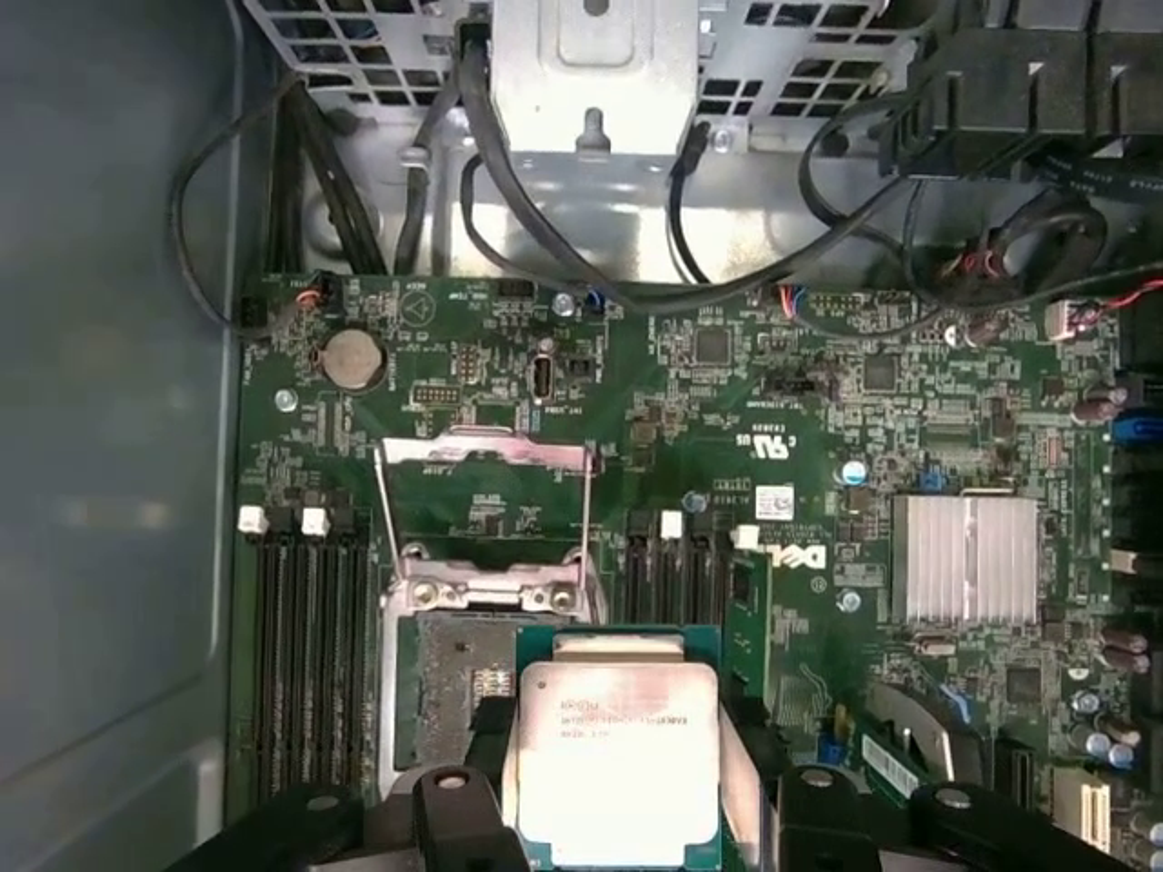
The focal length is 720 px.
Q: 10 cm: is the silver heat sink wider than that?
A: No.
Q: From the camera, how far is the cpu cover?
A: Approximately 23.7 cm.
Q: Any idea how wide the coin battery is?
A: Approximately 2.1 cm.
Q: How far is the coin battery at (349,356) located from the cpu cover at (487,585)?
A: Approximately 9.0 cm.
